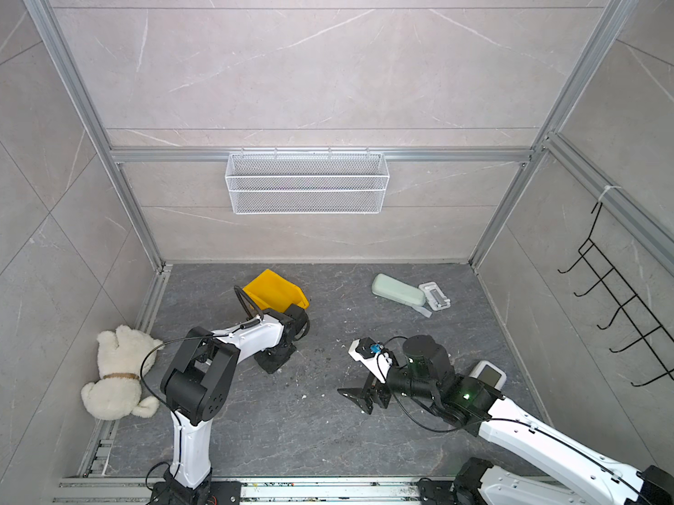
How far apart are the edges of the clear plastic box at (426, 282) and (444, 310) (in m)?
0.113
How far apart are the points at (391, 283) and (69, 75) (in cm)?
104.0
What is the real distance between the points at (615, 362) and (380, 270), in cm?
67.4
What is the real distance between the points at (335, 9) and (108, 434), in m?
1.140
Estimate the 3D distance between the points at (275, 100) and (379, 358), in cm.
67.9
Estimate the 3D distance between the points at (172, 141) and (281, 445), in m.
0.864
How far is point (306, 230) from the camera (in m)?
1.161
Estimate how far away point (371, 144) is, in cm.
93.1
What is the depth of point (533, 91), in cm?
83.1
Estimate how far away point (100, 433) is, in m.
0.896
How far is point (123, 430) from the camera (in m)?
0.858
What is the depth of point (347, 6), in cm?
70.2
